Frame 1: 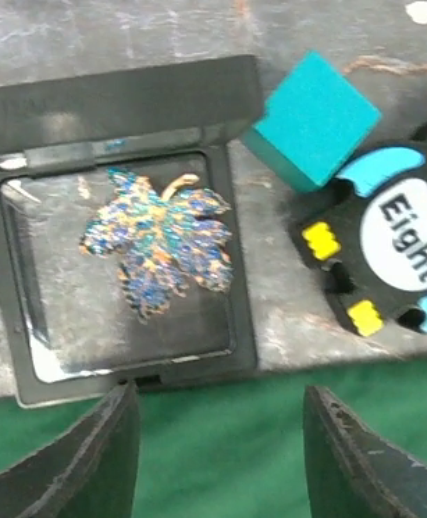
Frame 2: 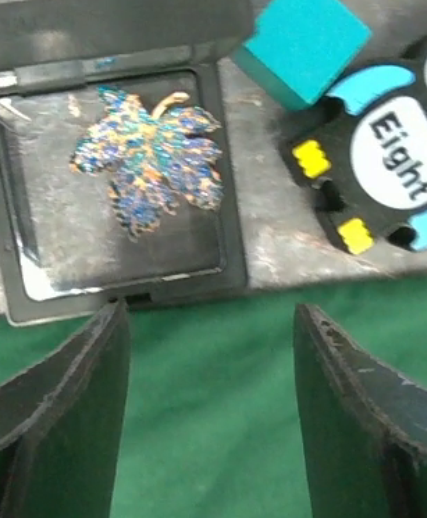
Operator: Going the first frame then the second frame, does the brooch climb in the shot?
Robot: yes
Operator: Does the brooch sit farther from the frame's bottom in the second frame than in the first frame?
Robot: yes
